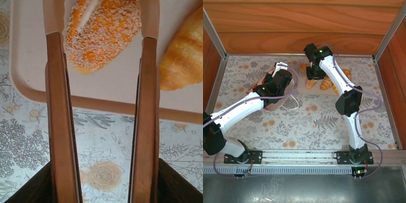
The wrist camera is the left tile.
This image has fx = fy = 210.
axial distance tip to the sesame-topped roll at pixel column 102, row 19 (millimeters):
113
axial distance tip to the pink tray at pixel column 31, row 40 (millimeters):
158
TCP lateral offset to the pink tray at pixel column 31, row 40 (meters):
0.078 to the left
